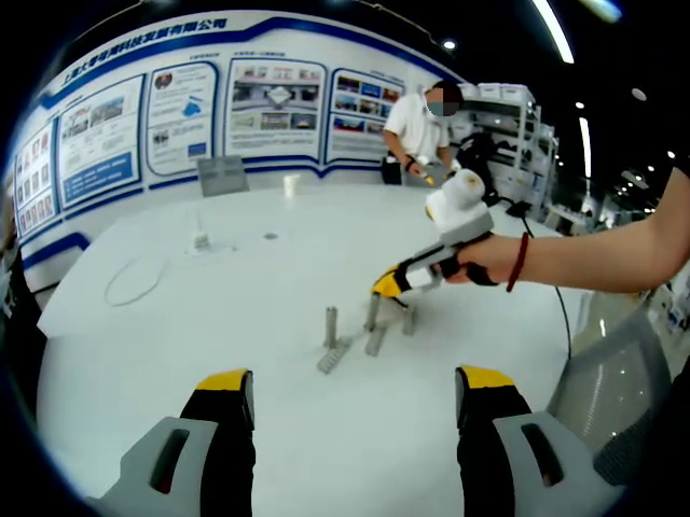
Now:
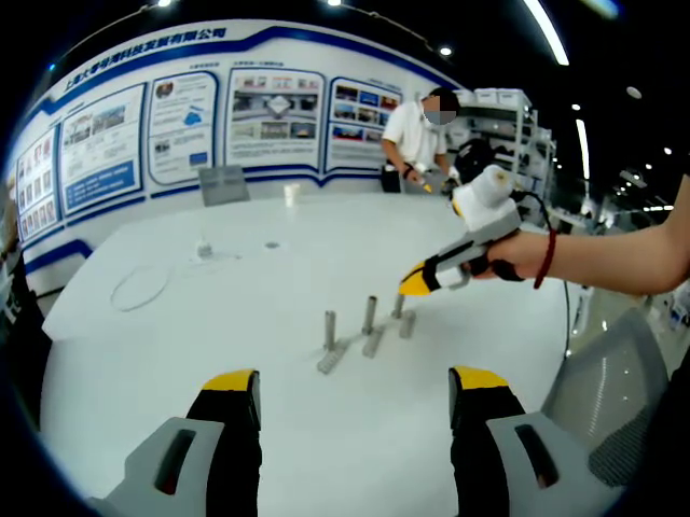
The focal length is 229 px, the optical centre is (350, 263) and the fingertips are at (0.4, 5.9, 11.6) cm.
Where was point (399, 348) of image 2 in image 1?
[402, 346]
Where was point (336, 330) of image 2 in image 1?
[338, 327]
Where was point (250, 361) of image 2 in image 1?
[246, 360]
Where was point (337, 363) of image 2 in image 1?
[338, 362]
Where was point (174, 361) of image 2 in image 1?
[168, 358]
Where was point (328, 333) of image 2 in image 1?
[329, 330]
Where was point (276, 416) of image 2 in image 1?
[273, 414]
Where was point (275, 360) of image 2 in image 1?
[272, 358]
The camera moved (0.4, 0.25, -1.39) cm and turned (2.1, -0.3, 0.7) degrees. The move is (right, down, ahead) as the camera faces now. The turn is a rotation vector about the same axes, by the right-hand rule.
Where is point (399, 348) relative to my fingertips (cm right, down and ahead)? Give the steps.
In image 1: (402, 346)
Lens distortion: small
With the camera's turn undone = (402, 346) rotated by (-2.1, 0.3, -0.7) degrees = (405, 355)
Disparity in y = 355 - 348 = 7 px, too small to triangulate
Depth ≈ 28.3 cm
Right of the camera ≈ 6.5 cm
Down from the camera ≈ 11.2 cm
Offset = (right, down, depth) - fingertips = (6.5, 11.2, 28.3) - (0.4, 5.9, 11.6) = (6.1, 5.3, 16.7) cm
Between the fingers? no
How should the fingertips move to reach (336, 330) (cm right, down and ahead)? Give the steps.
In image 1: (338, 327)
Lens distortion: small
With the camera's turn undone = (338, 327) rotated by (-2.1, 0.3, -0.7) degrees = (340, 336)
Disparity in y = 336 - 330 = 6 px, too small to triangulate
Depth ≈ 30.8 cm
Right of the camera ≈ -1.9 cm
Down from the camera ≈ 9.2 cm
Offset = (right, down, depth) - fingertips = (-1.9, 9.2, 30.8) - (0.4, 5.9, 11.6) = (-2.3, 3.3, 19.2) cm
Between the fingers? no
